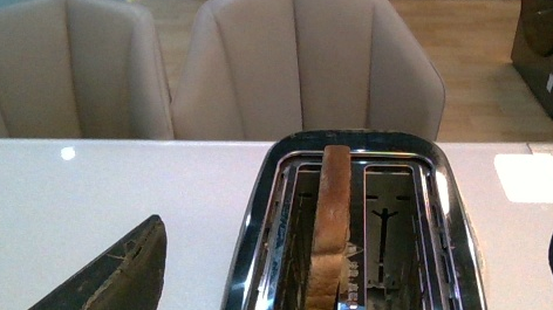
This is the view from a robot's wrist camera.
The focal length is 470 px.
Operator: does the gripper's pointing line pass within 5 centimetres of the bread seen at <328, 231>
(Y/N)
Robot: N
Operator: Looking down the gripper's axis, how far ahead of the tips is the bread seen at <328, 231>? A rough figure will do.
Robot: Estimated 13 centimetres.
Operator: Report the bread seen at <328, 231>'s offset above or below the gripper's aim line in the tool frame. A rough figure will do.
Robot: Move 12 centimetres down.
